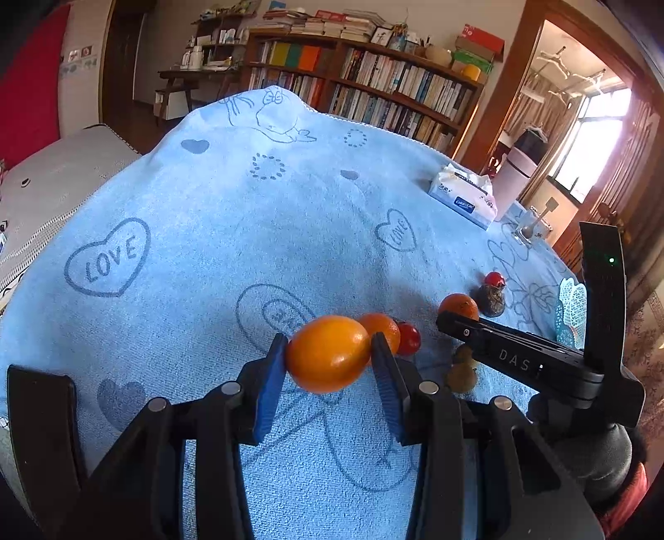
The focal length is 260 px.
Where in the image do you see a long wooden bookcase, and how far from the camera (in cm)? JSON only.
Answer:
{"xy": [374, 87], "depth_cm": 113.4}

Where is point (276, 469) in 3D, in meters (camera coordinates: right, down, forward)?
(-0.031, 0.113, 0.113)

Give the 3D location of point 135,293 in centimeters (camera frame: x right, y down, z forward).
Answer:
(-13.7, 1.4, 14.2)

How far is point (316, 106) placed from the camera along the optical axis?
1361 millimetres

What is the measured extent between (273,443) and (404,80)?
1502 mm

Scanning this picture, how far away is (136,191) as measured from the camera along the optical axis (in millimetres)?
172

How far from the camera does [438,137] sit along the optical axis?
43.05 inches

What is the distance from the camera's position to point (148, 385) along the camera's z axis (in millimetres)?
117

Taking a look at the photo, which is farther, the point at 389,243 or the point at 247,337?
the point at 389,243

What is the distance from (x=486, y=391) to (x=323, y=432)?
0.158 meters

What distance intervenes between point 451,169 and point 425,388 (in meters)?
0.440

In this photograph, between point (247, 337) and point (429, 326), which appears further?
point (429, 326)

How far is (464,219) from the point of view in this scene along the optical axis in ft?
1.271

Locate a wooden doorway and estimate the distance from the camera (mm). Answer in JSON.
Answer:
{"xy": [511, 96], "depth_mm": 856}

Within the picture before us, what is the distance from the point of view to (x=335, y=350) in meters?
0.106

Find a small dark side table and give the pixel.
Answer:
(195, 81)

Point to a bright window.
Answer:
(598, 146)

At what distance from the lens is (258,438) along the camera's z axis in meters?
0.062

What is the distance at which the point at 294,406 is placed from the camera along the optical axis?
0.144 m

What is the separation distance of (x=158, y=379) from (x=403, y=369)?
141 mm

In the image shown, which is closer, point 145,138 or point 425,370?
point 425,370
